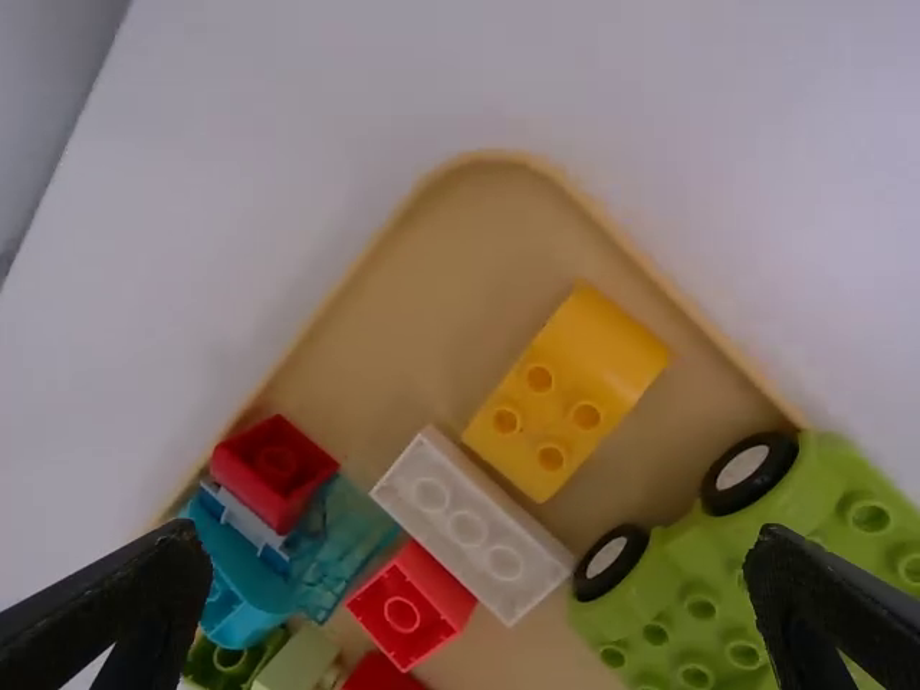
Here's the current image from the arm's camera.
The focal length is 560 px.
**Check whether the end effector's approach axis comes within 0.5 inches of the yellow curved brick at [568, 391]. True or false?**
False

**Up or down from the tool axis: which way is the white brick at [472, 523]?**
Down

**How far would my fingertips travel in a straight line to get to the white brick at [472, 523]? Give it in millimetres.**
About 86 millimetres

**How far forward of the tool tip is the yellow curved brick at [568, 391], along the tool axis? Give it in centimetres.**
About 6.0 centimetres

